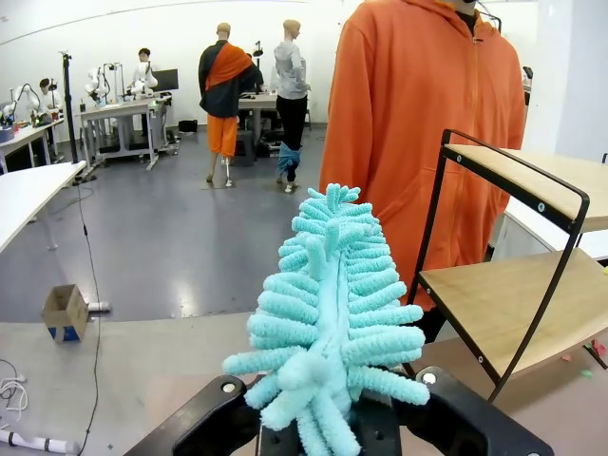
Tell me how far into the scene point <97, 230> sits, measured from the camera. About 8.7 feet.
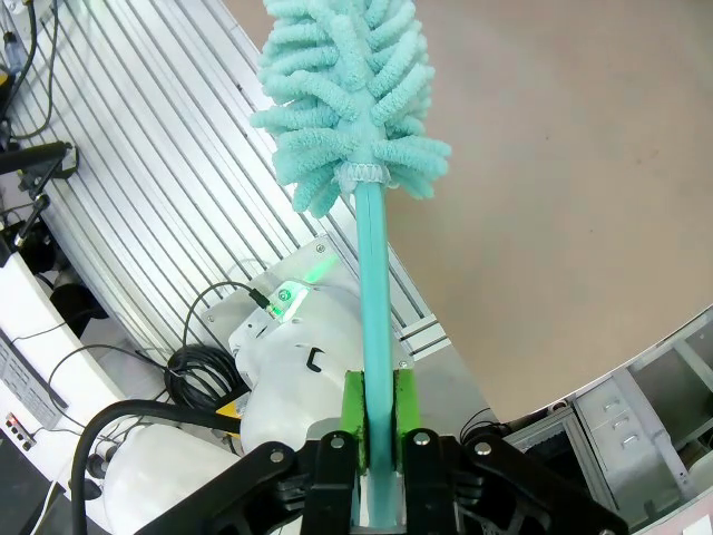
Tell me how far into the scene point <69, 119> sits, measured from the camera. About 1.6 feet.
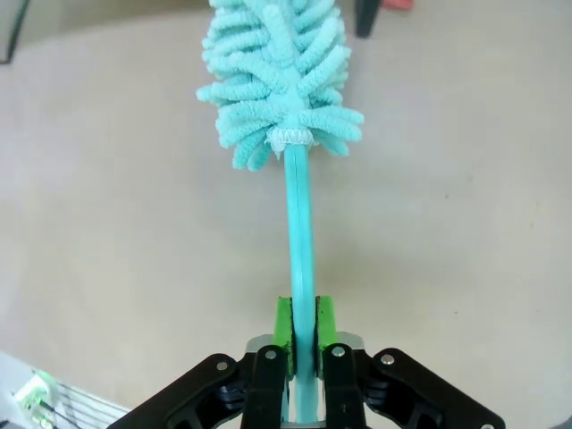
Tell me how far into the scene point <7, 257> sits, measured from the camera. About 0.9 feet.
